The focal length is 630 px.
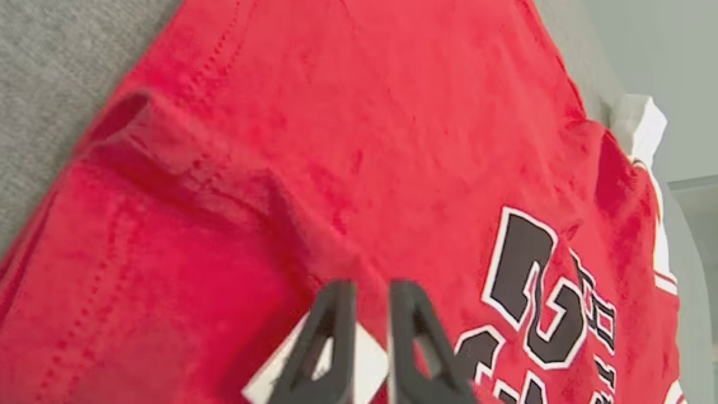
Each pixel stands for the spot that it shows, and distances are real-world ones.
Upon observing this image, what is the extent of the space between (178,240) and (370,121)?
0.07 m

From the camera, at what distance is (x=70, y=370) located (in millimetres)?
116

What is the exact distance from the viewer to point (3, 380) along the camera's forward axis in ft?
0.35

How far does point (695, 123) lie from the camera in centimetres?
86.1

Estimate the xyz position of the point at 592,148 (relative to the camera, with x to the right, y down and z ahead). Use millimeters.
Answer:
(110, -25, 296)

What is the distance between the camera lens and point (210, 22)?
144 mm

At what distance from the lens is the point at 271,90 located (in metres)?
0.16

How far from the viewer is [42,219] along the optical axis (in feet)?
0.38

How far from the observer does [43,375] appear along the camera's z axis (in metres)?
0.11

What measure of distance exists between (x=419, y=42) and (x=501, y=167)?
0.06 meters

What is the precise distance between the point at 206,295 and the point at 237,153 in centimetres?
3.2

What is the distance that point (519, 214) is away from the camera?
23.9cm

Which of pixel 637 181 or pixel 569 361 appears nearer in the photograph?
pixel 569 361

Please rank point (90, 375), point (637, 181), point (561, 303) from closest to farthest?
point (90, 375) < point (561, 303) < point (637, 181)

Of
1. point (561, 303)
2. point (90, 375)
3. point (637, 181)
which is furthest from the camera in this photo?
point (637, 181)

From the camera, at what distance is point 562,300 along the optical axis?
257 mm

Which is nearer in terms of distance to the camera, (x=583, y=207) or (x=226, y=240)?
(x=226, y=240)

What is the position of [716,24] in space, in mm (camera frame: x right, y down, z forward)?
(406, -200, 727)

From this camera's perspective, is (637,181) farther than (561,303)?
Yes

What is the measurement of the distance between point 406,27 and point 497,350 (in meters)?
0.12

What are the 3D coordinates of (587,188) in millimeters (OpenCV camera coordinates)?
(106, -6, 289)

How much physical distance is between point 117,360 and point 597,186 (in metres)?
0.26

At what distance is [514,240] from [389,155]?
7.2 centimetres
